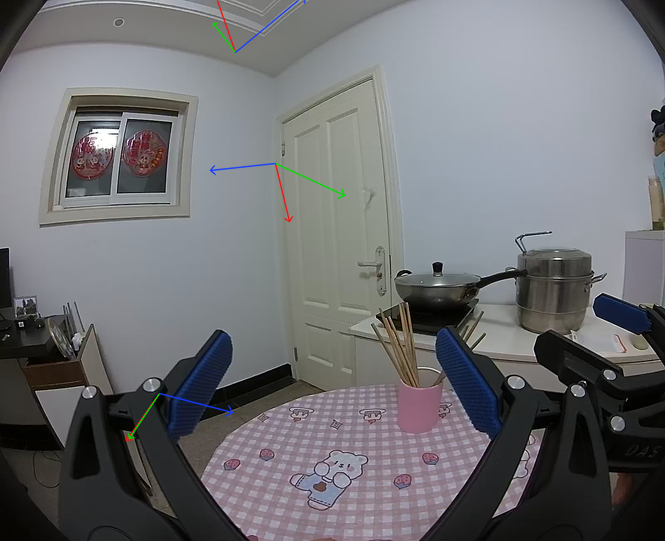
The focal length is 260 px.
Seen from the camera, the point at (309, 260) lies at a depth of 168.0 cm.
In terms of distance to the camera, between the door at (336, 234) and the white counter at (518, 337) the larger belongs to the door.
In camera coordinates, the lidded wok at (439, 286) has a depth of 73.0 cm.
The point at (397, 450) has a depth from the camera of 33.5 cm.
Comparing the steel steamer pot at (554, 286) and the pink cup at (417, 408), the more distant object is the steel steamer pot.
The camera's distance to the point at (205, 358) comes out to 8.7 cm.
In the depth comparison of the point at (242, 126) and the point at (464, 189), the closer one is the point at (464, 189).
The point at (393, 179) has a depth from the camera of 121.1 cm.
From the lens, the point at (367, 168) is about 131.8 cm away.
